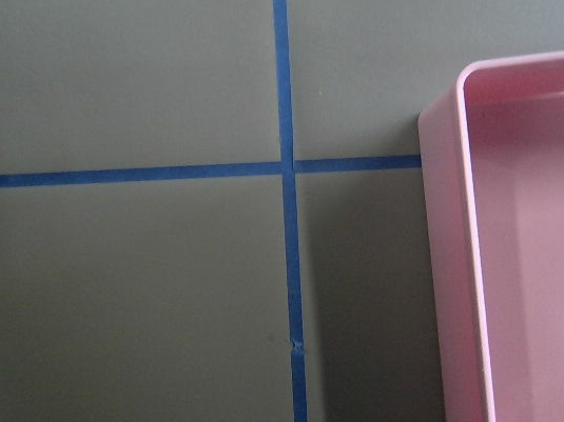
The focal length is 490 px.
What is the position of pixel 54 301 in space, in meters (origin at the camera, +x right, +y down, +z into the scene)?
(-0.173, 0.069, 0.370)

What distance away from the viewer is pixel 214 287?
1.216 feet

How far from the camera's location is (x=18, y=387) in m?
0.37

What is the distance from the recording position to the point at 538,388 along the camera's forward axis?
1.214 ft

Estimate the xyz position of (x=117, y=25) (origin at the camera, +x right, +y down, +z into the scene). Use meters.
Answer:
(-0.123, -0.139, 0.361)

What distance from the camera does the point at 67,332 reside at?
37.1 centimetres

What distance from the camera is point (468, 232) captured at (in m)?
0.27

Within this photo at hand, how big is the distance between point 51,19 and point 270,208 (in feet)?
0.72

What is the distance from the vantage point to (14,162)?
14.37 inches

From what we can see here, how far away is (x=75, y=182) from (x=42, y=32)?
11.6cm

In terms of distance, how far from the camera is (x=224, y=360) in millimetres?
373

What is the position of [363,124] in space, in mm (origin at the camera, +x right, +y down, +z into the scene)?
(61, -65, 366)

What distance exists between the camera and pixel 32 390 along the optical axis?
1.223 feet

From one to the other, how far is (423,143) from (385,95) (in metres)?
0.05

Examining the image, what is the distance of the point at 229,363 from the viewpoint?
373 millimetres

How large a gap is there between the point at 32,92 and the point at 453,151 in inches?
11.92

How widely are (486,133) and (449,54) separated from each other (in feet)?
0.21

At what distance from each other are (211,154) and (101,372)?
7.31 inches
